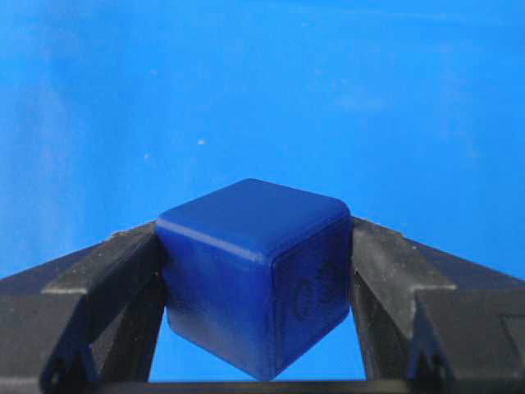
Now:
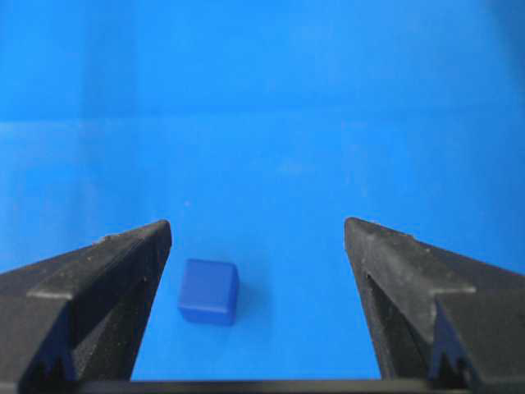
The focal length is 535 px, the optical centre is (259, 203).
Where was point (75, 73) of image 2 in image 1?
out of view
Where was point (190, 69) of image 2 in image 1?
out of view
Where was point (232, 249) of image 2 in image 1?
hidden
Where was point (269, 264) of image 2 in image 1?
hidden
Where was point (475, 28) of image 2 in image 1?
out of view
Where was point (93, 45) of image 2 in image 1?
out of view
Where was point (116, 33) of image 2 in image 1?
out of view
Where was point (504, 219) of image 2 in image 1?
out of view
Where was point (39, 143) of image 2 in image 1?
out of view
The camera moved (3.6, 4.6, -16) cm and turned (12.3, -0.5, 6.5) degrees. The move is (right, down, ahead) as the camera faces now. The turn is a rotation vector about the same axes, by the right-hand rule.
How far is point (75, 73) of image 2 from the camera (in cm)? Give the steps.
Same point in image 1: out of view, so can't triangulate
Estimated depth: about 52.8 cm
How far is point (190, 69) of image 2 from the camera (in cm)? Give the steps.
Same point in image 1: out of view, so can't triangulate
Estimated depth: about 52.9 cm
